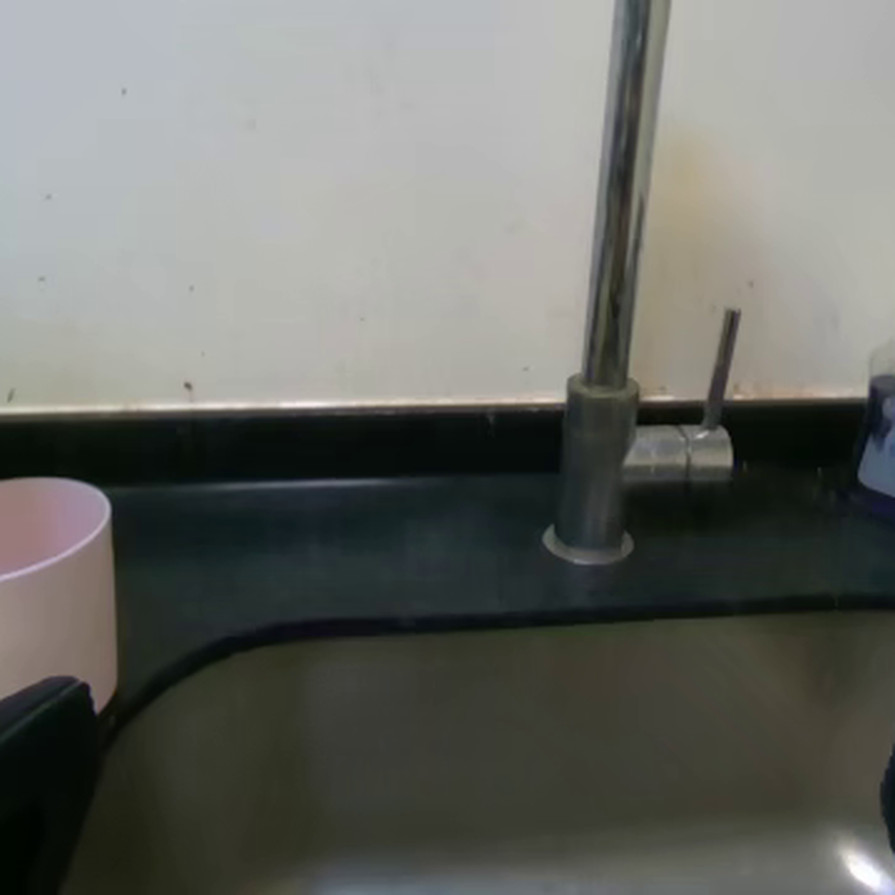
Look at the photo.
If the faucet at (620, 299) were slid straight toward the pink cup at (1, 590), would it move right or left across the image?

left

If the photo were rotated a quarter turn counterclockwise, would the pink cup at (1, 590) end up nearer the top or bottom?

bottom

Reading the photo row by row from the bottom, which of the faucet at (620, 299) or the pink cup at (1, 590) would you reach first?

the pink cup

Nudging the faucet at (620, 299) so it sits further from the image's vertical centre line means moving it which way, right or left?

right

If you spun the picture half a turn, which of the faucet at (620, 299) or the pink cup at (1, 590) would sit higher in the frame?

the pink cup

